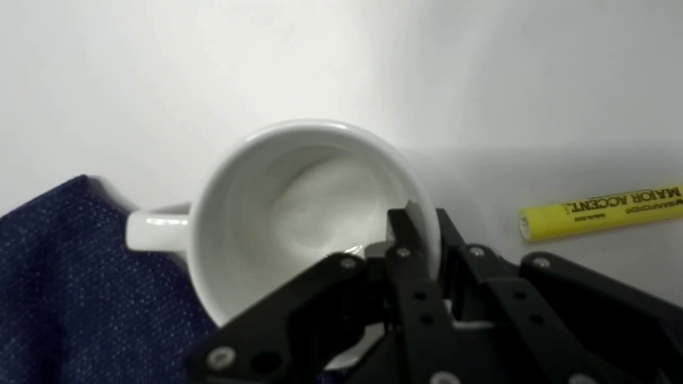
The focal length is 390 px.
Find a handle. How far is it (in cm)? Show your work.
Location: (155, 230)
Endpoints: (156, 250), (157, 213)
Apparent size = √((157 − 156)² + (250 − 213)²) = 37 px
Actual size ≈ 1.5 cm
Distance from the camera = focal length × actual size ÷ apparent size = 390 × 1.5 ÷ 37 = 15.8 cm
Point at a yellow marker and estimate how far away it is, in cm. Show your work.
Location: (643, 206)
Endpoints: (599, 196), (604, 228)
Apparent size = √((604 − 599)² + (228 − 196)²) = 32 px
Actual size ≈ 1.7 cm
Distance from the camera = focal length × actual size ÷ apparent size = 390 × 1.7 ÷ 32 = 20.7 cm
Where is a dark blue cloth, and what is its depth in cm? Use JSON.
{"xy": [105, 320], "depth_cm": 21.1}
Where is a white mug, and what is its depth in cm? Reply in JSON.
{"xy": [304, 185], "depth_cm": 21.5}
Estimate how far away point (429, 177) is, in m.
0.23
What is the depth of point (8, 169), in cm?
23.1
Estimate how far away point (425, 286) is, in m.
0.10
